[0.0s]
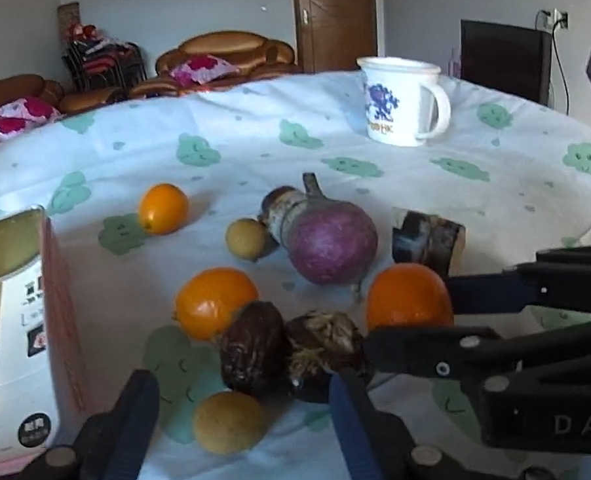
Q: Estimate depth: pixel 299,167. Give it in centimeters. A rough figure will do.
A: 38cm
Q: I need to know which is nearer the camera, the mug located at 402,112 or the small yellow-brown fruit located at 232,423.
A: The small yellow-brown fruit
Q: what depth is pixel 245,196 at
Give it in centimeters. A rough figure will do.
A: 33cm
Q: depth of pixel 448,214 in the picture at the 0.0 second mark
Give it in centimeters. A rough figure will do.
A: 30cm
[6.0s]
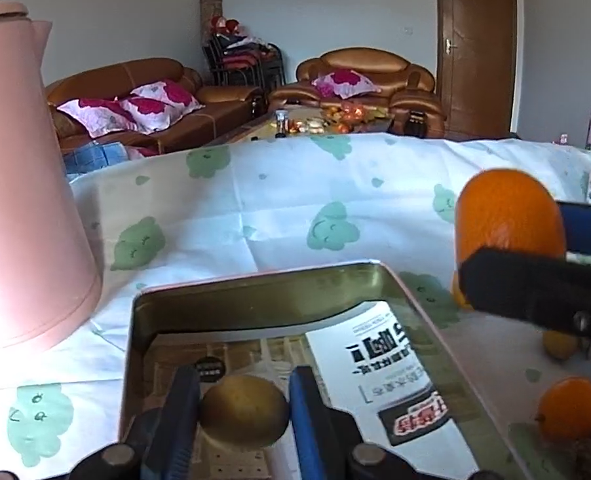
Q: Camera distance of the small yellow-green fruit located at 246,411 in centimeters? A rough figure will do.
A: 10cm
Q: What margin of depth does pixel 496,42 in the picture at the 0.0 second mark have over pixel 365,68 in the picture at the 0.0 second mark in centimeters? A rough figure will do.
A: 105cm
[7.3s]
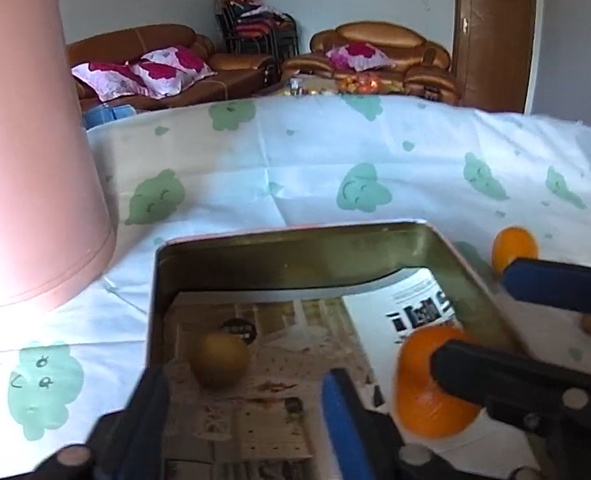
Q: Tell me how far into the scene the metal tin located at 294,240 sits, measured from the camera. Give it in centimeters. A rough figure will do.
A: 21cm
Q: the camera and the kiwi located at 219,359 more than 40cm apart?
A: Nope
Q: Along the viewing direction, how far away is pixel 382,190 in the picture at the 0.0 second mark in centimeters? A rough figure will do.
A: 34cm
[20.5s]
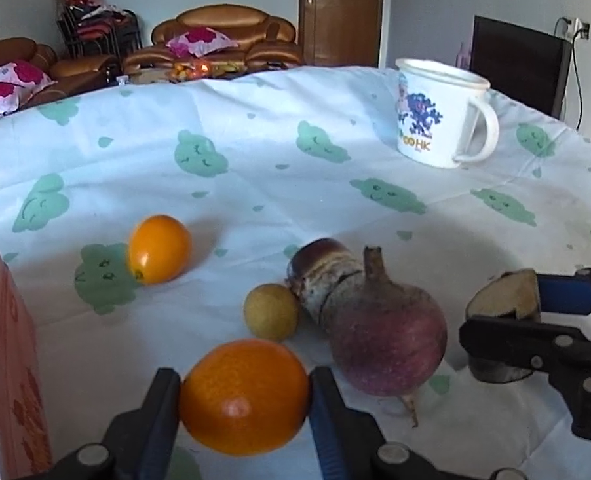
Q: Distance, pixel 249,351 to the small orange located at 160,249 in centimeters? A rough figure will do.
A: 11cm
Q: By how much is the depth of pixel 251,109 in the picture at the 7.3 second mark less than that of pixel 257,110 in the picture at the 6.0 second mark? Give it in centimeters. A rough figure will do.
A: 311cm
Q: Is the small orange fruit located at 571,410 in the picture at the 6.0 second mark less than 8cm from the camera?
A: Nope
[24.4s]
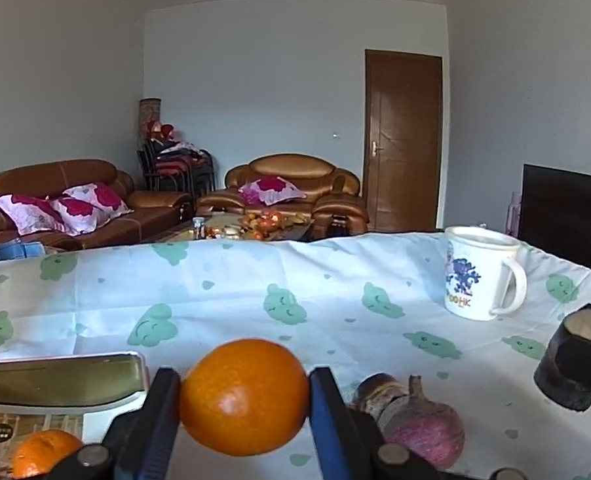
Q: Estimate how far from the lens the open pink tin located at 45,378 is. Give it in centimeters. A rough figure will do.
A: 22cm
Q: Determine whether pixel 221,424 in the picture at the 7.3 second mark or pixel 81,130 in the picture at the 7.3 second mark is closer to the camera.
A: Pixel 221,424 in the picture at the 7.3 second mark
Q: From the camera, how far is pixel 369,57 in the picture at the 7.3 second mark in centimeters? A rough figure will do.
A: 318cm
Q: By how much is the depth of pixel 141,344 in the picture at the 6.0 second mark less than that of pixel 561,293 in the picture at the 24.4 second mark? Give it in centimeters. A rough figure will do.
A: 25cm
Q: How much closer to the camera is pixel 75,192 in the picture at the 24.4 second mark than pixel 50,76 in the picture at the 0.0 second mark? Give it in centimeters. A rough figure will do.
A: 69cm
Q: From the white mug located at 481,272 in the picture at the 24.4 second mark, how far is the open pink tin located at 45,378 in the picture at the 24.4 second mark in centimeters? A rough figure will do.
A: 44cm
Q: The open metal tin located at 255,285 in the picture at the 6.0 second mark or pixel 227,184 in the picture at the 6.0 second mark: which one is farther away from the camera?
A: Pixel 227,184 in the picture at the 6.0 second mark
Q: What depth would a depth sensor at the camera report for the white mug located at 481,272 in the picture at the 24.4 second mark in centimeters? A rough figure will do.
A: 43cm
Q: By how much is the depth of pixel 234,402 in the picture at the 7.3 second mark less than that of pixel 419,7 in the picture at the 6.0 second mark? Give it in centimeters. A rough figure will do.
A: 338cm
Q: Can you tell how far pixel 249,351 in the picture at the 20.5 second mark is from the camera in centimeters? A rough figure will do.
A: 11cm
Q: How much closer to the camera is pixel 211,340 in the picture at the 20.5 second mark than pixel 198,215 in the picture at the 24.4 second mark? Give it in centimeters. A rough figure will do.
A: 330cm
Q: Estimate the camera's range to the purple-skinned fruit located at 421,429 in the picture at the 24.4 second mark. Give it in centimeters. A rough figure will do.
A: 20cm
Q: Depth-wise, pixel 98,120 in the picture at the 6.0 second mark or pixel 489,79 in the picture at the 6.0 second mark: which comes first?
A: Pixel 98,120 in the picture at the 6.0 second mark
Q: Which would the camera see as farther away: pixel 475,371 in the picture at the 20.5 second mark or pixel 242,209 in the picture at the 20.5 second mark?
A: Pixel 242,209 in the picture at the 20.5 second mark
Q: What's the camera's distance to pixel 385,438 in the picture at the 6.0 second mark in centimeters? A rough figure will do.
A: 18cm
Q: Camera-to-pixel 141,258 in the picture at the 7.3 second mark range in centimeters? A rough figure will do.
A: 26cm
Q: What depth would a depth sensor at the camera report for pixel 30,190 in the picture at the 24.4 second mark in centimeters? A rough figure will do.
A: 241cm
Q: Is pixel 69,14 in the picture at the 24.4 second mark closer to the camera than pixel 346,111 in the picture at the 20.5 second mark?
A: Nope
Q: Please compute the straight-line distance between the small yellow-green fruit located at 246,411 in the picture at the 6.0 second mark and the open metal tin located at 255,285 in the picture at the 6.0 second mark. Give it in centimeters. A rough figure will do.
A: 13cm
